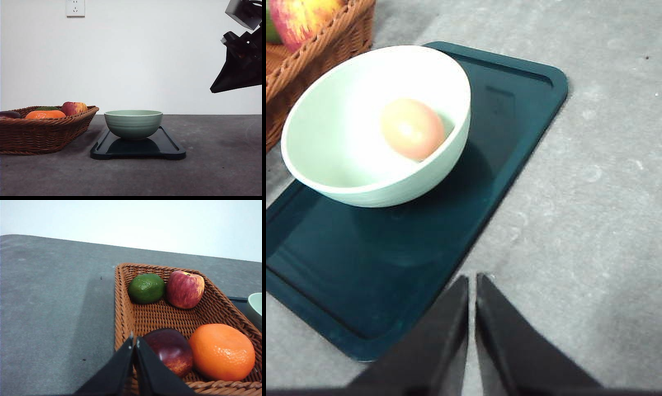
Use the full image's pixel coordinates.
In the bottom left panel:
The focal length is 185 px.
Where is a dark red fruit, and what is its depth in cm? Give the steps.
Position in the image: (172, 350)
Edges: (157, 330), (189, 371)
Apparent size = sqrt((189 - 157)^2 + (371 - 330)^2) = 52 px
Physical size ≈ 5.6 cm
Distance from the camera = focal length * physical size / apparent size = 185 * 5.6 / 52 = 19.9 cm
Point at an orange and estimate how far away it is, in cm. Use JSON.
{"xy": [221, 352], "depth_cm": 21.0}
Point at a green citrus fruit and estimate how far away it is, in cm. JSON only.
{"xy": [147, 288], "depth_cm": 33.7}
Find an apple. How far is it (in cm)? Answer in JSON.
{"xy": [185, 288], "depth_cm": 33.6}
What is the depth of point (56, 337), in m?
0.28
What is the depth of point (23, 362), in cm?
23.6
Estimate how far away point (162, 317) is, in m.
0.34
